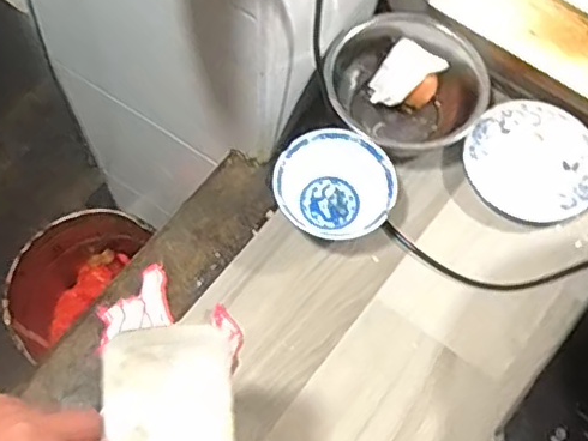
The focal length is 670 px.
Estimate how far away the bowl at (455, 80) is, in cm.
76.8
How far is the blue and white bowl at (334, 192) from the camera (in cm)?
72.9
